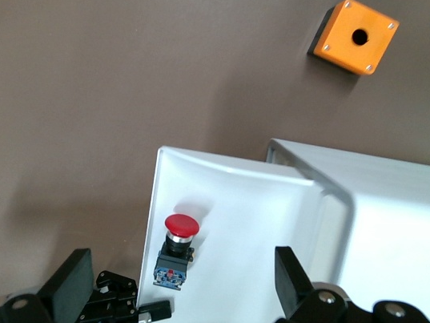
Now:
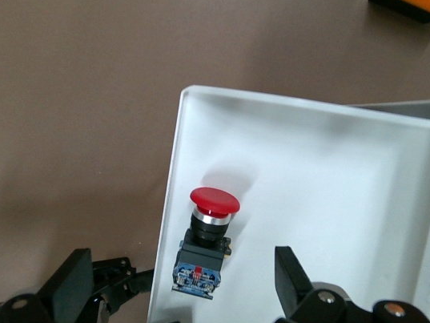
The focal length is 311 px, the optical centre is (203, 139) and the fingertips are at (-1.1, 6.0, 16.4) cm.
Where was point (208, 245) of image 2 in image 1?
[177, 255]
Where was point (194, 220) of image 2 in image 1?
[167, 239]
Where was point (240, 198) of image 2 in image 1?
[200, 221]
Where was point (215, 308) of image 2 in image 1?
[183, 296]
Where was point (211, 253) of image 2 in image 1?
[179, 260]
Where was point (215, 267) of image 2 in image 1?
[181, 269]
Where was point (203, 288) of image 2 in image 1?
[174, 283]
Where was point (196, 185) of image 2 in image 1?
[170, 212]
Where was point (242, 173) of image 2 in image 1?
[202, 204]
